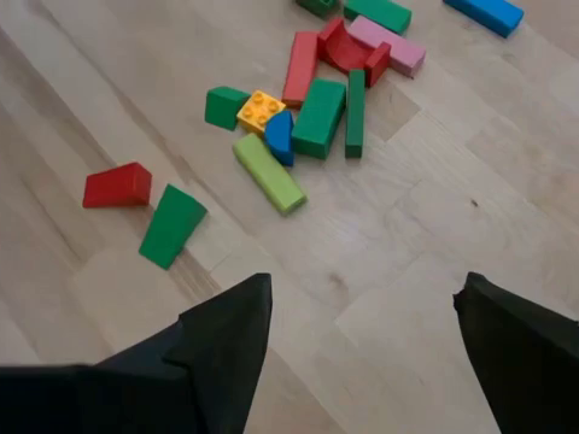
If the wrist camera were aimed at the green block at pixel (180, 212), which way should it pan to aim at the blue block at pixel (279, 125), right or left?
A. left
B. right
B
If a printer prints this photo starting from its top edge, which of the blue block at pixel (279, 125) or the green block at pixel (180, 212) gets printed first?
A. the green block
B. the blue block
B
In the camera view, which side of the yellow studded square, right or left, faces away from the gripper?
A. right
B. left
B
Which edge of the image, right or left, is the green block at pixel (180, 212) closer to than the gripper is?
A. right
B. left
B
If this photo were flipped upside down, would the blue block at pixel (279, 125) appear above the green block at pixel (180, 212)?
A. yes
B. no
B
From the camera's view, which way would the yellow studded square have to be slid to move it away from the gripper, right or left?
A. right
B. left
B
